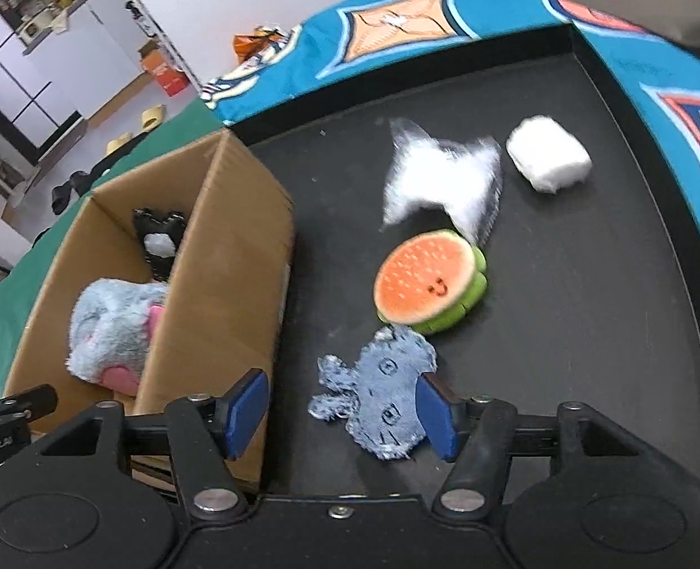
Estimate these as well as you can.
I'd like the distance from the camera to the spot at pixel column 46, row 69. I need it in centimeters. Approx. 176.0 cm.
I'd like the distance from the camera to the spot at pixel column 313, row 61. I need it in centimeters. Approx. 44.8 cm.
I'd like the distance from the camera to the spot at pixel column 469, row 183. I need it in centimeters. Approx. 22.8 cm.
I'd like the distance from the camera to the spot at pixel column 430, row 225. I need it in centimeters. Approx. 25.4 cm.
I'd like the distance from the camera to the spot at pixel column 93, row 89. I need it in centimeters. Approx. 201.1 cm.
